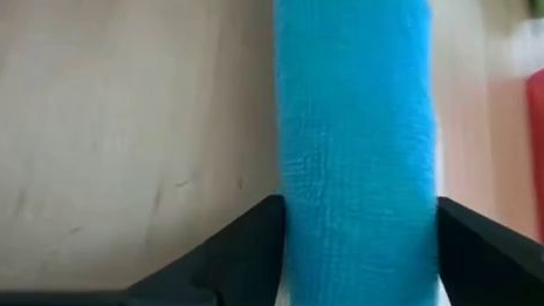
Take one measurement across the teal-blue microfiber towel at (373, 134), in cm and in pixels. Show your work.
Real size ≈ 4.1 cm
Opposite edges: (279, 139), (434, 132)
Apparent size = sqrt((434 - 279)^2 + (139 - 132)^2) = 155 px
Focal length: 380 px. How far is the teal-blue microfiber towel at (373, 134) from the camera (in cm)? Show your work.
Depth = focal length * real size / apparent size = 380 * 4.1 / 155 = 10.1 cm
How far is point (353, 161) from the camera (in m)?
0.096
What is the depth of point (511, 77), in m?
0.291
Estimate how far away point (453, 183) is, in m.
0.203
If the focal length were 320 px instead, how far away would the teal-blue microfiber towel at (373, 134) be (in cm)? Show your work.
Depth = focal length * real size / apparent size = 320 * 4.1 / 155 = 8.5 cm
